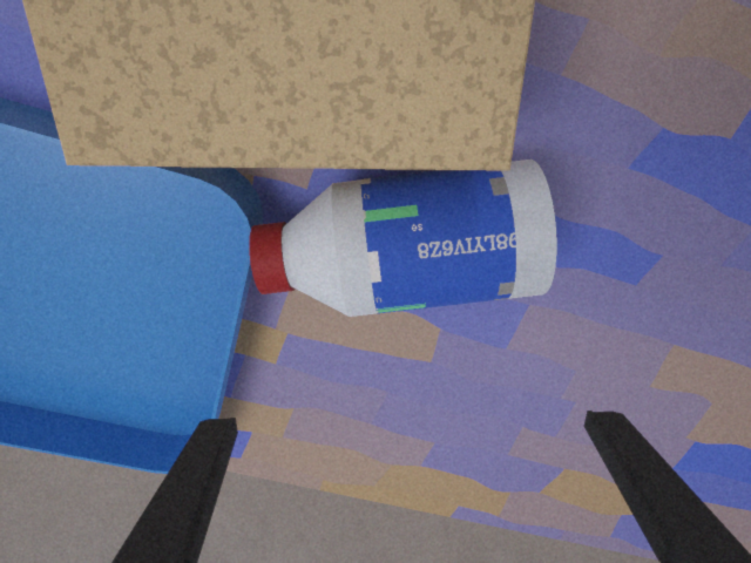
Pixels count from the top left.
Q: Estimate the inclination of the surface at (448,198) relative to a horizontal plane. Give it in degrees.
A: 55 degrees
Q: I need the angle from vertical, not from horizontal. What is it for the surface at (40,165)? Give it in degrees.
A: 90 degrees
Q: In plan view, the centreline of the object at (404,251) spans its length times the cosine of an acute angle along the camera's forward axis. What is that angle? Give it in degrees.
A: 87 degrees
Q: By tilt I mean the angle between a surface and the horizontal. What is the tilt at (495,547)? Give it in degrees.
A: 90 degrees
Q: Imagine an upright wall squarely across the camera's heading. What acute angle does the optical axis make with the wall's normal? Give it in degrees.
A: 62 degrees
